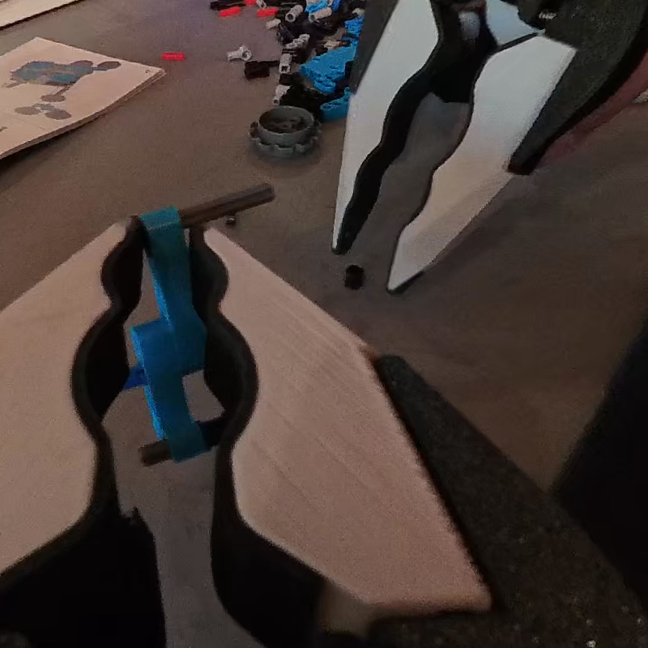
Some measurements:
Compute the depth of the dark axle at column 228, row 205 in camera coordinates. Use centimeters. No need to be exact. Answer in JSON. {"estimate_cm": 15}
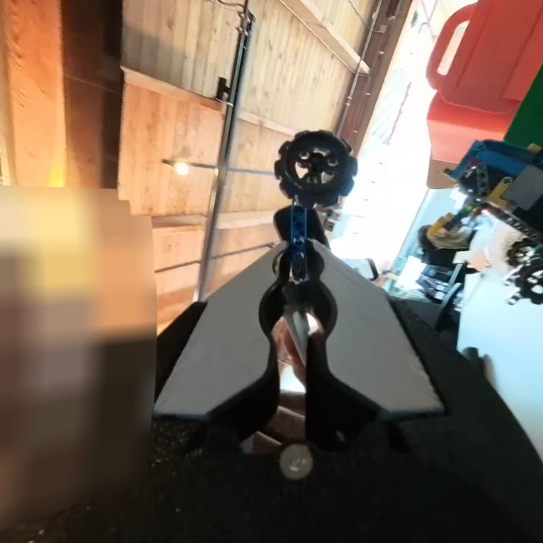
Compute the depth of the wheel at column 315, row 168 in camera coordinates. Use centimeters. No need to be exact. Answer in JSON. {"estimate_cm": 14}
